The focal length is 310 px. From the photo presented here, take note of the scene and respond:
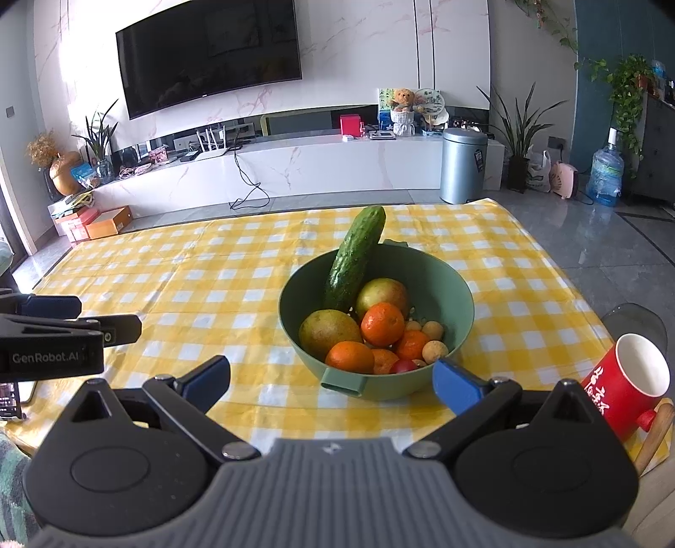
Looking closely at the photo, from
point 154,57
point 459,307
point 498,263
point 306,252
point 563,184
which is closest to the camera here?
point 459,307

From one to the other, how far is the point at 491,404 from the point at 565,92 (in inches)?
100.66

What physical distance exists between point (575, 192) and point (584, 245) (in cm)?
65.2

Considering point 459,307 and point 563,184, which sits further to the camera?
point 563,184

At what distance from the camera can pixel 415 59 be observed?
1.503 metres

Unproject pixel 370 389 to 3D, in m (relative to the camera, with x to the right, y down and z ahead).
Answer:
(0.030, 0.085, 0.246)

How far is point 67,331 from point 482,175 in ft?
5.772

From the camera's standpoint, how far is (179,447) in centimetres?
5.4

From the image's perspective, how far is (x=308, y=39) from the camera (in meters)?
1.436

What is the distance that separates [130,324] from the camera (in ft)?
0.551

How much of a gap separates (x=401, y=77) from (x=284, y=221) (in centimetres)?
155.6

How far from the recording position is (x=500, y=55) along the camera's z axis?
141.3cm

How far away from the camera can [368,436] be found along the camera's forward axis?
0.270 metres

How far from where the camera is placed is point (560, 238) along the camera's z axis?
1.298 meters

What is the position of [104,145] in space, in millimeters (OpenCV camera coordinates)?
(-1682, -1026, 1708)

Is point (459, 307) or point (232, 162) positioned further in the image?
point (232, 162)

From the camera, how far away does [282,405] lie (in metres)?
0.305

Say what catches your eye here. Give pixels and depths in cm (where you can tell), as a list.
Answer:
- metal bin (462, 165): 144.4 cm
- cucumber (355, 257): 34.8 cm
- red cup (625, 384)
- yellow-green fruit (329, 328): 30.4 cm
- yellow checked tablecloth (211, 287): 47.7 cm
- green bowl (460, 291): 31.8 cm
